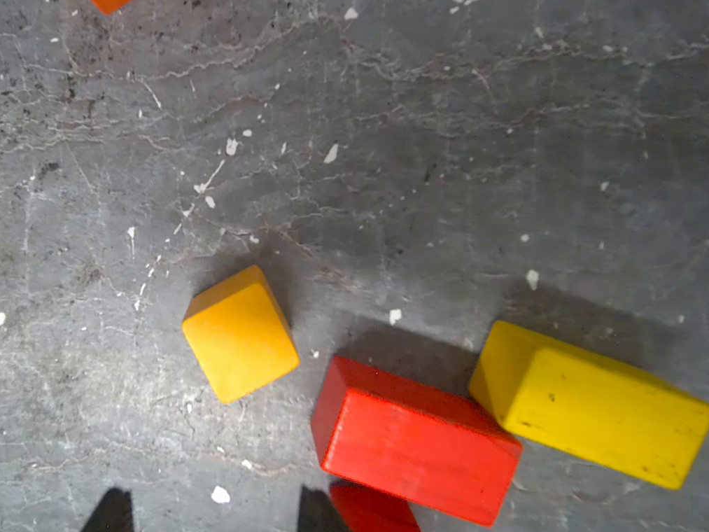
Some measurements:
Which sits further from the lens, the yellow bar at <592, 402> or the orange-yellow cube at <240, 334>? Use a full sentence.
Comparing the orange-yellow cube at <240, 334> with the yellow bar at <592, 402>, the object at greater depth is the yellow bar.
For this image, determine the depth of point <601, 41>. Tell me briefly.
Along the camera's viewing axis, point <601, 41> is 7.3 inches out.
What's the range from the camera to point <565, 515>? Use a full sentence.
In this image, the depth of point <565, 515> is roughly 8.6 inches.
